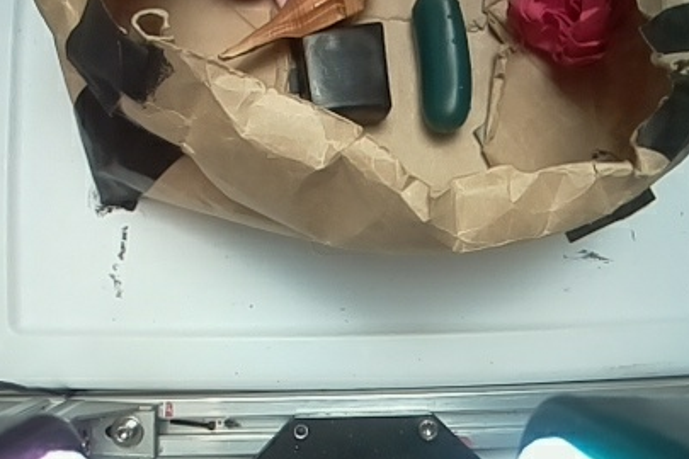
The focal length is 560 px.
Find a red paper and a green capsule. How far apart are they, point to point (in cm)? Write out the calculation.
Red paper: at (567, 9), depth: about 26.2 cm
Green capsule: at (444, 60), depth: about 27.9 cm
Difference across the image: about 6.0 cm
Depth difference = 27.9 - 26.2 = 1.7 cm
Straight-line distance = sqrt(difference across the image^2 + depth difference^2) = sqrt(6.0^2 + 1.7^2) = 6.2 cm
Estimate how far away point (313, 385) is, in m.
0.286
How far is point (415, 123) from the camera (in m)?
0.295
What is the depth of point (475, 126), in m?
0.295
